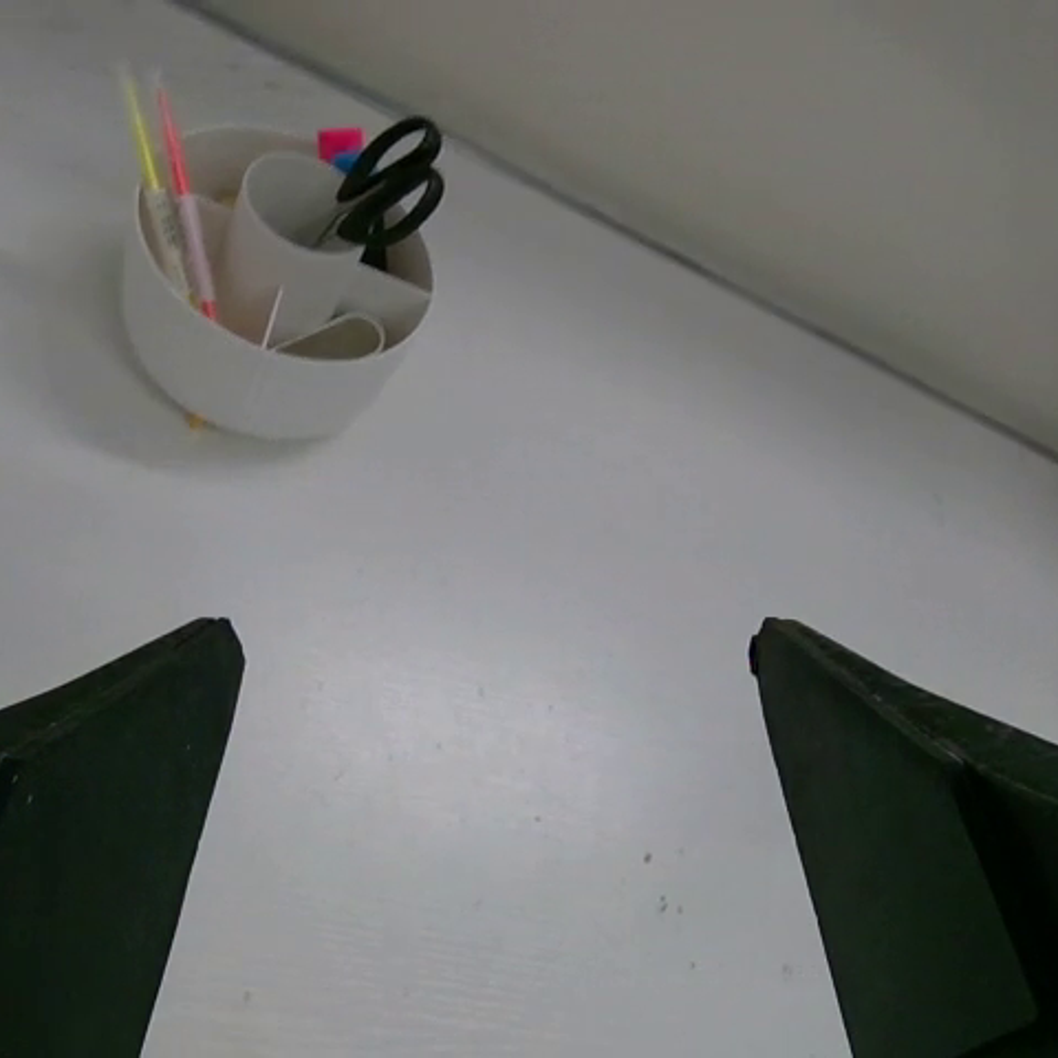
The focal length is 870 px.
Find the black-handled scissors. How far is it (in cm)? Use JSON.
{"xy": [371, 192], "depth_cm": 40.9}
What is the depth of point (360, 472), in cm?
49.5
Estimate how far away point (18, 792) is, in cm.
8.6
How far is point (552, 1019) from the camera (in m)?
0.416
